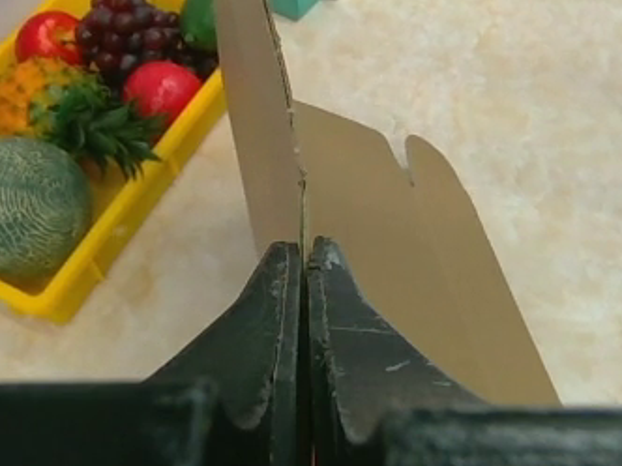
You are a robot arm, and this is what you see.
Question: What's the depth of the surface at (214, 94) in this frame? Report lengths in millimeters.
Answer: 690 millimeters

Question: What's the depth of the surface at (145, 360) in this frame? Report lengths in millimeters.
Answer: 606 millimeters

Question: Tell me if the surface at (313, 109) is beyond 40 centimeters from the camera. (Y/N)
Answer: Y

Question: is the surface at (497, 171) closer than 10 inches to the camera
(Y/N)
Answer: N

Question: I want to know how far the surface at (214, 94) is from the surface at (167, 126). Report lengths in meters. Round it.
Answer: 0.06 meters

